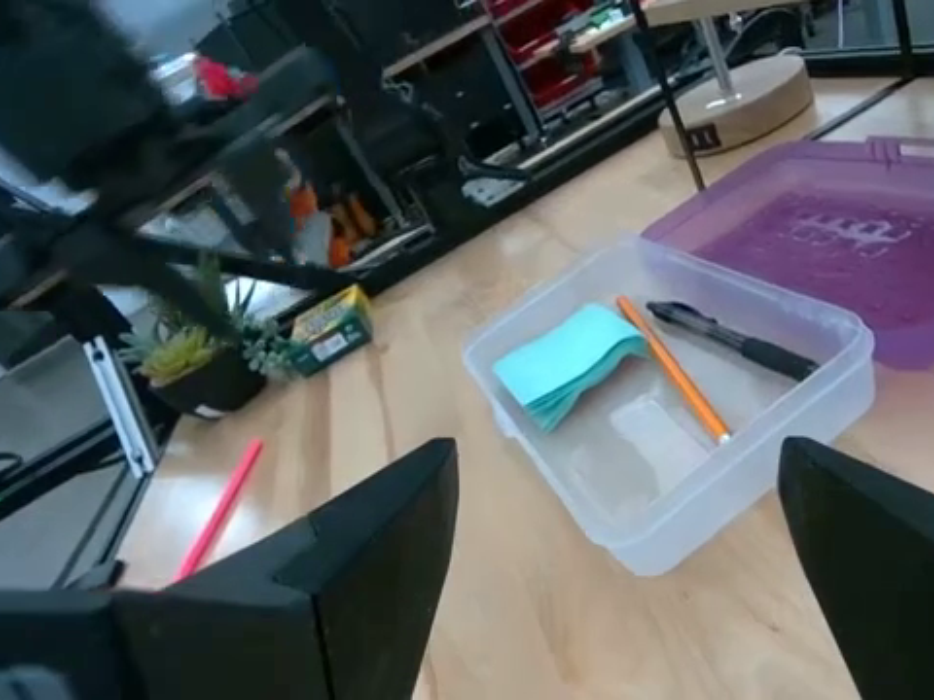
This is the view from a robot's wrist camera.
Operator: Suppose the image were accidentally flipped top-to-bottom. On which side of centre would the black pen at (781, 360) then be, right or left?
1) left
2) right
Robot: 2
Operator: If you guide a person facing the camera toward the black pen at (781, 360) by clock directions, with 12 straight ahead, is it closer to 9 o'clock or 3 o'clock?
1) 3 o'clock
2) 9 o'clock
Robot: 2
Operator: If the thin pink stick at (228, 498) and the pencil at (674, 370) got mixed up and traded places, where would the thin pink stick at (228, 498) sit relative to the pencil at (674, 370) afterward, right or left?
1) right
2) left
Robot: 1
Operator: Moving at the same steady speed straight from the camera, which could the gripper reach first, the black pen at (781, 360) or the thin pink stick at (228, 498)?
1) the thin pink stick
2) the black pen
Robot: 2
